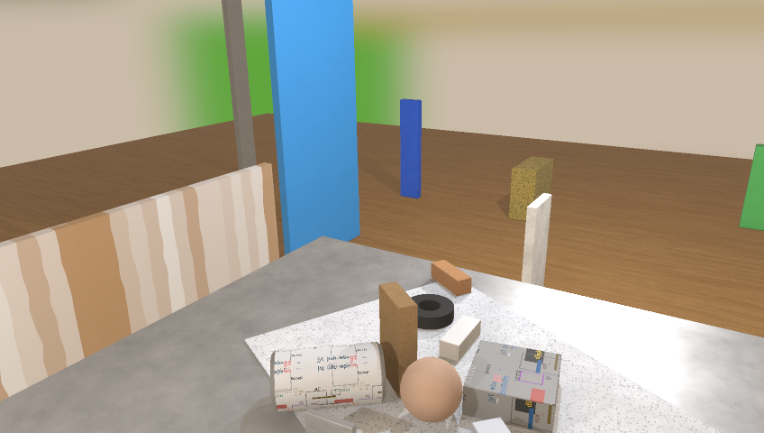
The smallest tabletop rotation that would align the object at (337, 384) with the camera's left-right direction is 7°.
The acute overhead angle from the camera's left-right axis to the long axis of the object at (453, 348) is 59°.
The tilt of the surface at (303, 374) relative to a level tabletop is 48°.
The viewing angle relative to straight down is 71°.
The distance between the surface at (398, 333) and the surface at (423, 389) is 6.7cm.
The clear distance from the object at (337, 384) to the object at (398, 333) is 0.8cm.
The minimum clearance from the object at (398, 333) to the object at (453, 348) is 5.7cm.
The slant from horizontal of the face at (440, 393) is 62°.
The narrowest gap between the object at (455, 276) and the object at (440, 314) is 4.3cm.
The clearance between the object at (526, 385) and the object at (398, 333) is 5.6cm.
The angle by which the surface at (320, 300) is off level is 0°.
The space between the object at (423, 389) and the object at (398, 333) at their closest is 0.5cm.
